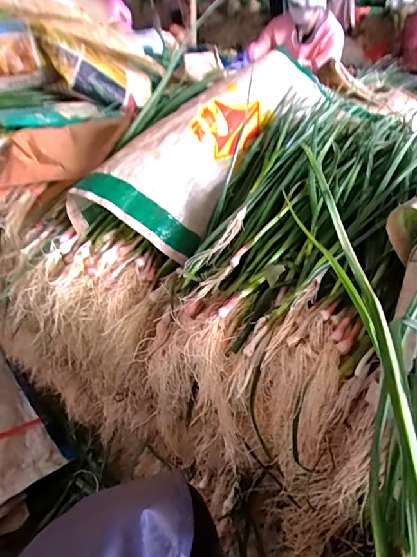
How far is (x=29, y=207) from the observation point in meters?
0.698

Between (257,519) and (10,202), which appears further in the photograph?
(10,202)

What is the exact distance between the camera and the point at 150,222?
0.570 meters

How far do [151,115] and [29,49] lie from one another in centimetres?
36.8

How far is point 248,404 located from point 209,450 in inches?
9.12

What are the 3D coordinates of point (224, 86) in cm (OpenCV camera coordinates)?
(2.6, -30.7, 65.7)

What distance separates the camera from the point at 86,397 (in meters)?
0.828

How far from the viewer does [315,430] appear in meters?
0.370

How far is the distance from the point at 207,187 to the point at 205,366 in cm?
28.8

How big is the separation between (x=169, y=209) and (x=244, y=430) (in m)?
0.310

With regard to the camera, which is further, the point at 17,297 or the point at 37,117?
the point at 37,117

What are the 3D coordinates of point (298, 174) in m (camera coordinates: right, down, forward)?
(0.122, -0.142, 0.560)

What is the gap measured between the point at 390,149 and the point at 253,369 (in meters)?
0.396

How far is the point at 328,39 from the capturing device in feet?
6.109

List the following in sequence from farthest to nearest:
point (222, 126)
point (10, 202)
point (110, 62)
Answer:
point (110, 62) > point (10, 202) > point (222, 126)

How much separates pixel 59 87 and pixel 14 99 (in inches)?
6.07

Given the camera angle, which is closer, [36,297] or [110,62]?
[36,297]

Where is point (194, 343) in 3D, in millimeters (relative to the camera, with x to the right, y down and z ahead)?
(-15, 70, 442)

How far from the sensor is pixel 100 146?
2.412 ft

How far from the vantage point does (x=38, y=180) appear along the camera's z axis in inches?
27.41

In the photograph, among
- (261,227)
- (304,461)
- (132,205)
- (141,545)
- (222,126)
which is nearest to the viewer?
(141,545)

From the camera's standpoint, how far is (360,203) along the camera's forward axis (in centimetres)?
48.9

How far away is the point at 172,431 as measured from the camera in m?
0.646
